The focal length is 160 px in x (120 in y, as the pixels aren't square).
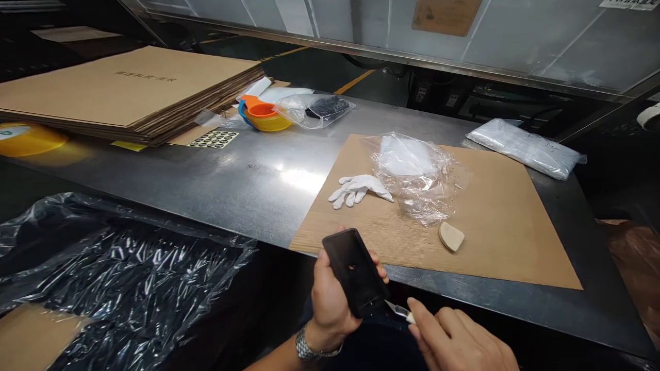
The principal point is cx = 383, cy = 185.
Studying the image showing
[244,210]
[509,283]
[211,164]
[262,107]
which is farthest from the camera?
[262,107]

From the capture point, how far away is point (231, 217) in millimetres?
335

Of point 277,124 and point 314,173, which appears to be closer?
point 314,173

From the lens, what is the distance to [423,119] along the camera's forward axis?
60.2cm

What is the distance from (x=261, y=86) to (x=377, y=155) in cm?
53.8

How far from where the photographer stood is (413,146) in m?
0.466

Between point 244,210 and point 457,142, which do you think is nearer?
point 244,210

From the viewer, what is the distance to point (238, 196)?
364 millimetres

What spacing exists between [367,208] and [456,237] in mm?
194

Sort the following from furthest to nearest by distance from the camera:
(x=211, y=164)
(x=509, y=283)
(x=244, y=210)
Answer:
(x=211, y=164) > (x=244, y=210) > (x=509, y=283)

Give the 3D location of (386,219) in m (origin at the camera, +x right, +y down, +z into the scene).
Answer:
(0.007, 0.096, 0.350)

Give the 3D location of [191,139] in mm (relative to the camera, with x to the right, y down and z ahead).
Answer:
(-527, -168, 450)

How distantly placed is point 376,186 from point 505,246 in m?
0.313

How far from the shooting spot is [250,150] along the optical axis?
0.444 m

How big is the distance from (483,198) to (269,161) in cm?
55.9

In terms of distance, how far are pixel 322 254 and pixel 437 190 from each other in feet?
0.990

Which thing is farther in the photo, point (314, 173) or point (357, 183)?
point (314, 173)

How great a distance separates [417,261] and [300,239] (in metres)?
0.228

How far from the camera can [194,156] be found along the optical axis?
0.419 m

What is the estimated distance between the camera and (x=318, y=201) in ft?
1.197

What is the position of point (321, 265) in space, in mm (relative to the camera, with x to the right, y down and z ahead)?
(-72, 124, 191)

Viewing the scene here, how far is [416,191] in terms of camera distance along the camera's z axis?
39.4 cm

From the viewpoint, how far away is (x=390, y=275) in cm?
29.0
